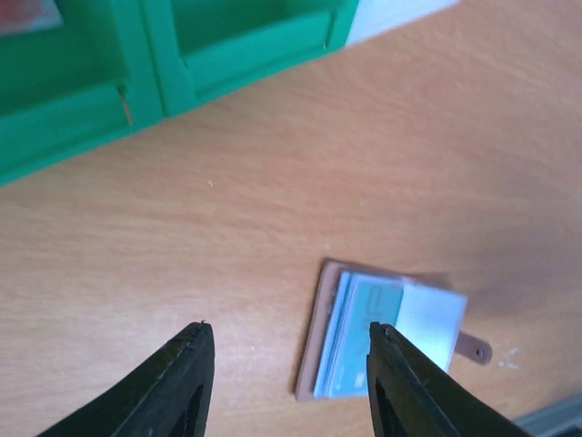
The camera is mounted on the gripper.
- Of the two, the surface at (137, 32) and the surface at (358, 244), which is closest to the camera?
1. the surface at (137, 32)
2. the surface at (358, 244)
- 1. the surface at (137, 32)
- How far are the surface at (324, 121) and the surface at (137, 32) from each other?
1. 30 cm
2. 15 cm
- 2. 15 cm
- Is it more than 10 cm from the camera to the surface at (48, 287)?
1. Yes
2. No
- 1. Yes
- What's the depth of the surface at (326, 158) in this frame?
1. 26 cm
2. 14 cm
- 1. 26 cm
